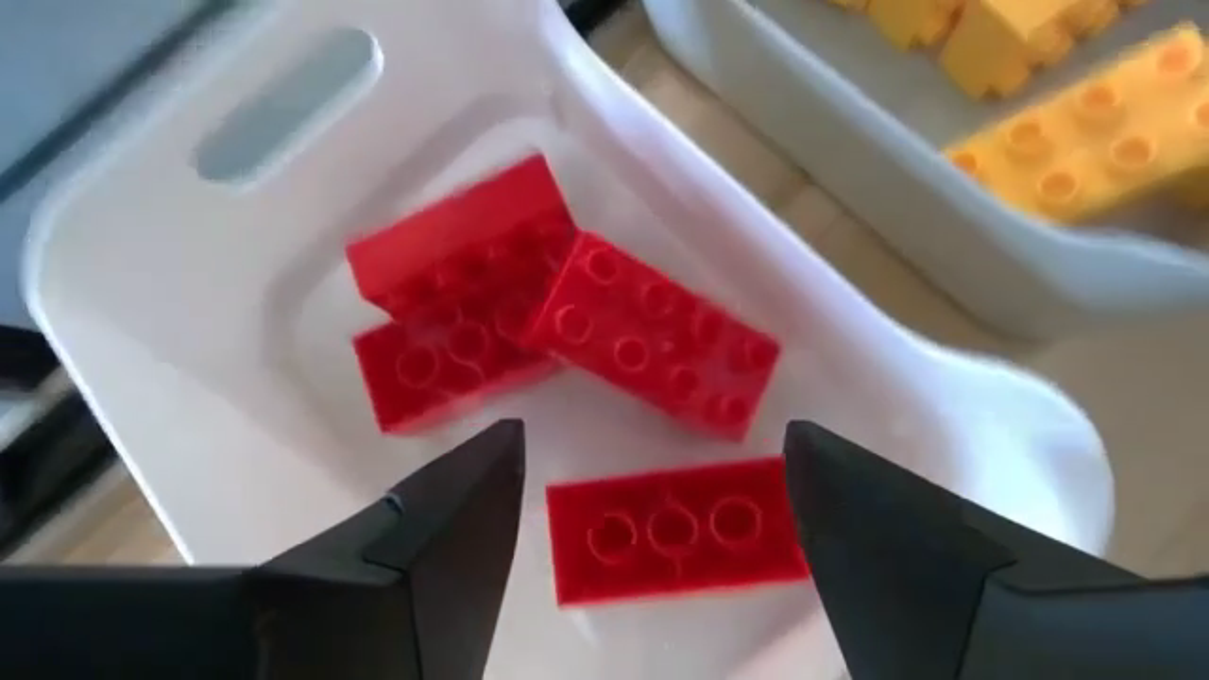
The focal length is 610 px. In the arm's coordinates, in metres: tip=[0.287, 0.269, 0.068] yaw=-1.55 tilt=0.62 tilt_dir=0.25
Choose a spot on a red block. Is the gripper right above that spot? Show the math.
Red block: pixel (686, 529)
Where the gripper would land: (680, 468)
Error right in the picture ~ 0.001 m
Error up in the picture ~ -0.015 m
Picture right, in the arm's axes = (cos(yaw), sin(yaw)) = (cos(-1.55), sin(-1.55)) = (0.021, -1.000)
Picture up, in the arm's axes = (-sin(yaw), cos(yaw)) = (1.000, 0.021)
Move = error right * picture right + error up * picture up = 0.001 * (0.021, -1.000) + (-0.015) * (1.000, 0.021) = (-0.015, -0.001) m
New position = tip + move = (0.287, 0.269) + (-0.015, -0.001) = (0.272, 0.268) m
Length of the move = sqrt((-0.015)**2 + (-0.001)**2) = 0.015 m
Lined up (within 0.02 m)? 0.015 < 0.02, so yes
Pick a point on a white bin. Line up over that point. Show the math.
White bin: pixel (199, 310)
Where the gripper would land: (680, 468)
Error right in the picture ~ -0.140 m
Error up in the picture ~ 0.046 m
Picture right, in the arm's axes = (cos(yaw), sin(yaw)) = (cos(-1.55), sin(-1.55)) = (0.021, -1.000)
Picture up, in the arm's axes = (-sin(yaw), cos(yaw)) = (1.000, 0.021)
Move = error right * picture right + error up * picture up = -0.140 * (0.021, -1.000) + 0.046 * (1.000, 0.021) = (0.043, 0.141) m
New position = tip + move = (0.287, 0.269) + (0.043, 0.141) = (0.330, 0.410) m
Length of the move = sqrt(0.043**2 + 0.141**2) = 0.147 m
Lined up already (within 0.02 m)? 0.147 >= 0.02, so no
